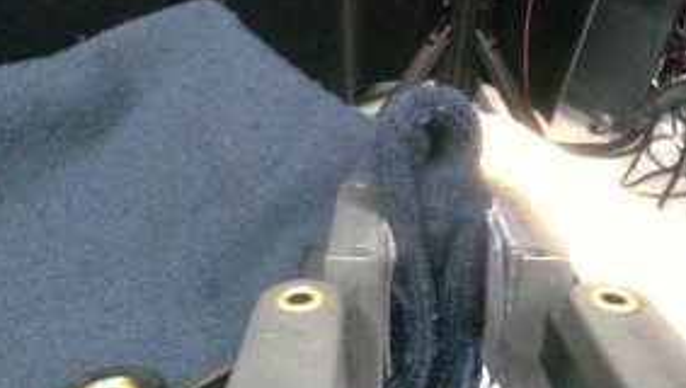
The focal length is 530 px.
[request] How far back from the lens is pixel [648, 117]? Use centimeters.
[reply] Maybe 138.7 centimeters.
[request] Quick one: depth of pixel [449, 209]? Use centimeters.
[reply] Looks like 9.4 centimeters.
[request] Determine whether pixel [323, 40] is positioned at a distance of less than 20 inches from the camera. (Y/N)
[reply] N
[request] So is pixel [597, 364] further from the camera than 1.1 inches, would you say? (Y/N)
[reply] Y
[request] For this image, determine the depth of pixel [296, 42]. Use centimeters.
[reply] Around 108.4 centimeters.
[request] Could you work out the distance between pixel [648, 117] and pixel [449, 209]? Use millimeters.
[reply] About 1546 millimeters.
